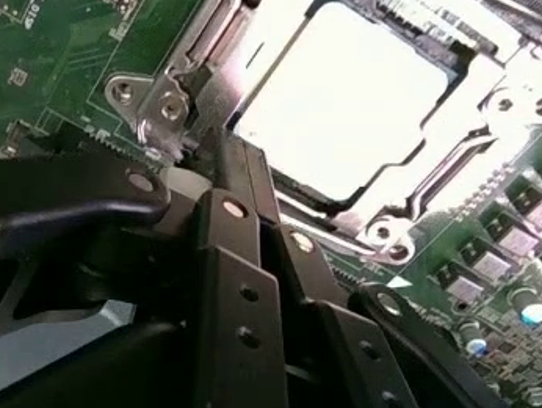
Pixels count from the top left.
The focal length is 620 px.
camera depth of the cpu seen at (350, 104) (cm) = 15.8
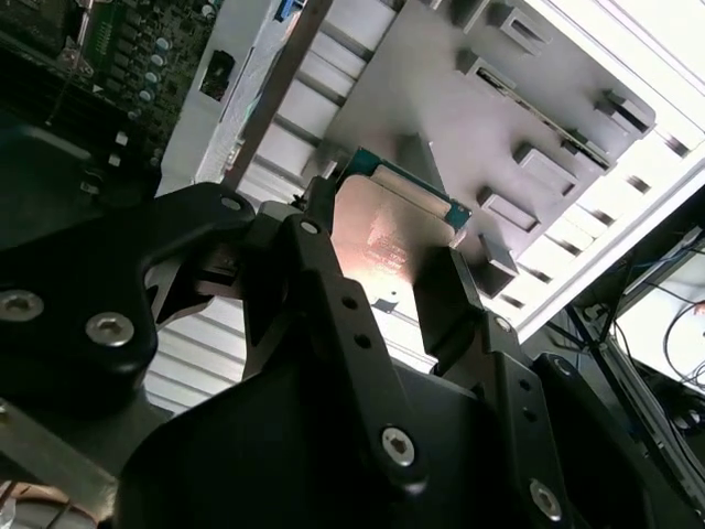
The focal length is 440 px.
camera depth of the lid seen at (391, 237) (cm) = 14.8
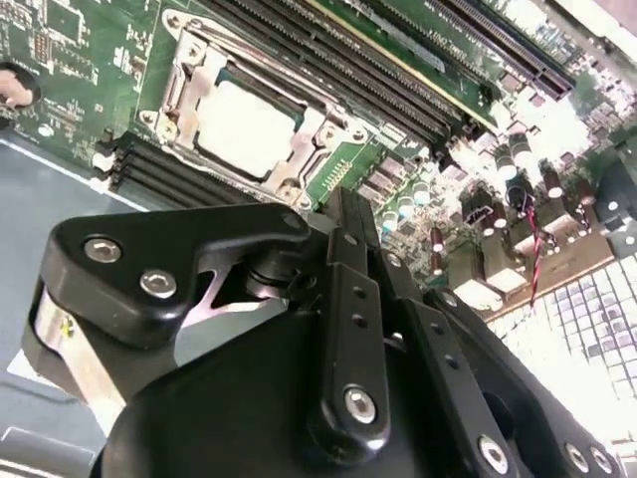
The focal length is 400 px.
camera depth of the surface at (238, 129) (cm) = 19.0
